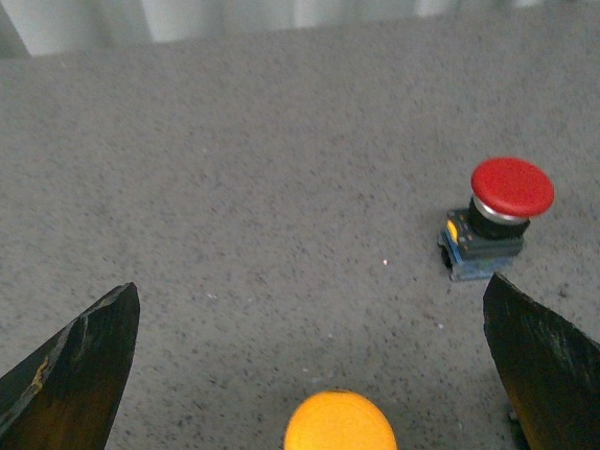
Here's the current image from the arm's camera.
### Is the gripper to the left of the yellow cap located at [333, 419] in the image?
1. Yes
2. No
1

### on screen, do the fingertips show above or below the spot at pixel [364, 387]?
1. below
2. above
2

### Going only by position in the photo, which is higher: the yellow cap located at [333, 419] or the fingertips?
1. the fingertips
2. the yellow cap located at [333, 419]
1

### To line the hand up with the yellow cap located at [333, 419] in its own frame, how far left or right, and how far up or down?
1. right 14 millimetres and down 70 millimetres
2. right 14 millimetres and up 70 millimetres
1

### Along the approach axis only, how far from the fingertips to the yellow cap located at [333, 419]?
9 millimetres

